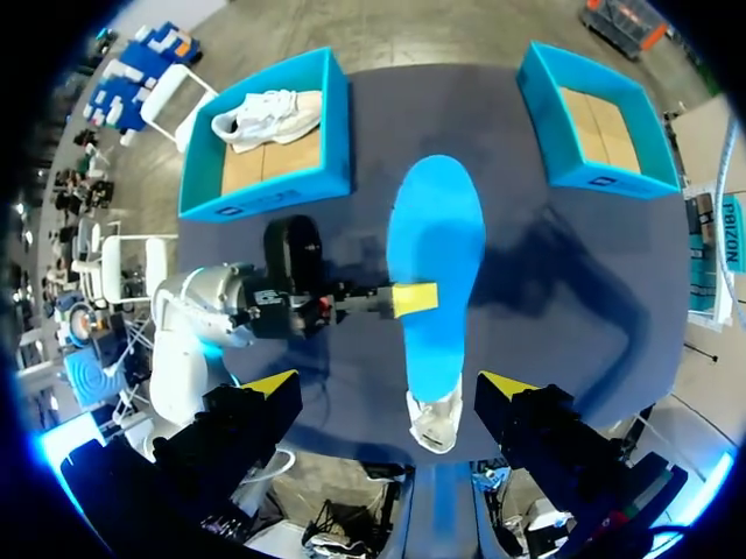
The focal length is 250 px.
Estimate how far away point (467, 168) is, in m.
0.420
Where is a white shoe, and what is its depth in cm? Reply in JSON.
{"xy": [283, 115], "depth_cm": 37.8}
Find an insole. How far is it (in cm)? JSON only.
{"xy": [436, 226], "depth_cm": 20.9}
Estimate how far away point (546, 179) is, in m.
0.396
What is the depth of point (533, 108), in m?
0.355
